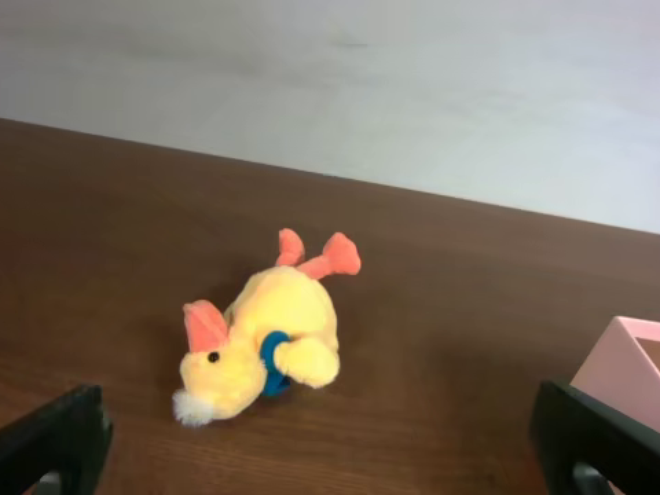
Give the depth of the yellow plush duck located at [261, 343] relative to the camera. I need it in cm. A rough figure will do. Just the number.
=> 27
How far is the spot at pixel [656, 382] from where the picture was taken? I need it in cm. A rough figure will do. Just the number.
=> 22
Measure how far the spot at pixel [305, 428] and the yellow plush duck located at [261, 343] are from each other. I need it in cm. A rough figure will do. Just the number.
=> 6
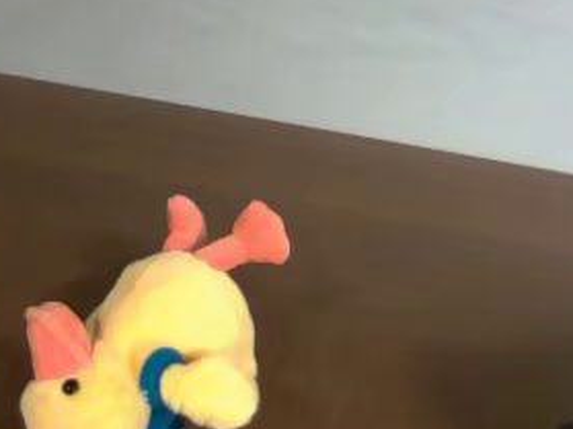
Give the depth of the spot at pixel [42, 183] relative to the camera. I need it in cm. A rough figure will do. Just the number.
=> 45
How far is the spot at pixel [346, 169] from where the picture was taken? I need it in cm. A rough figure will do. Just the number.
=> 56
Measure how far the spot at pixel [278, 189] and the spot at pixel [77, 349] are from each other. I need it in cm. A rough figure will do. Just the number.
=> 27
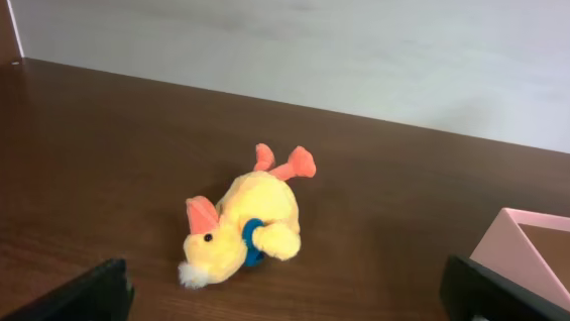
Give the depth of the yellow plush duck located at [240, 227] relative to the camera. I need it in cm. A rough figure will do. Just the number.
=> 27
How far is the spot at pixel [376, 111] from where the picture was taken? I need it in cm. A rough figure will do. Just the number.
=> 61
Measure how far the yellow plush duck located at [240, 227] and the spot at pixel [376, 111] are from each other. I need it in cm. A rough figure will do. Just the number.
=> 43
